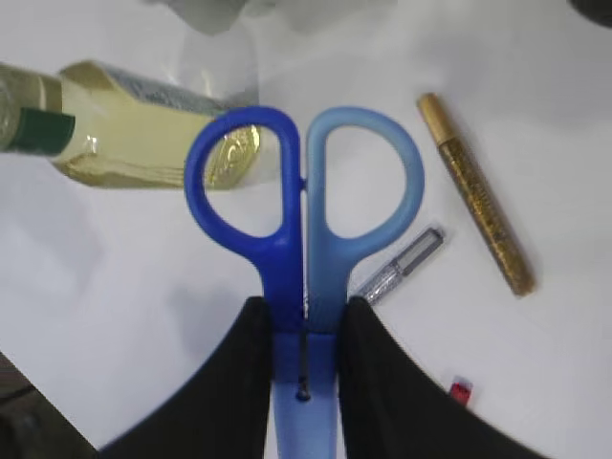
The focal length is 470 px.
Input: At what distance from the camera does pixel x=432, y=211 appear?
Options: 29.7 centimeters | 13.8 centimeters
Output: 29.7 centimeters
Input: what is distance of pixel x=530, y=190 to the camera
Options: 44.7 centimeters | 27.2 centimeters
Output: 27.2 centimeters
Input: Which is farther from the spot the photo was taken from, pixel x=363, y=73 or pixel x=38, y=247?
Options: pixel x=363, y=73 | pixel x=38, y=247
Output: pixel x=38, y=247
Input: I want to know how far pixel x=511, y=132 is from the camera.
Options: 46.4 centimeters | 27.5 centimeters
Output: 27.5 centimeters
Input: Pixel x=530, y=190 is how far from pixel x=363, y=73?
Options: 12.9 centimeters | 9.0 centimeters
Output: 12.9 centimeters
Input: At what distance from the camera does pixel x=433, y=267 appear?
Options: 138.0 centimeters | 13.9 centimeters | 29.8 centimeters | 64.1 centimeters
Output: 29.8 centimeters
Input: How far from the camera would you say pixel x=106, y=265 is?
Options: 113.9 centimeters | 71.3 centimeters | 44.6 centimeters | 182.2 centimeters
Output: 44.6 centimeters
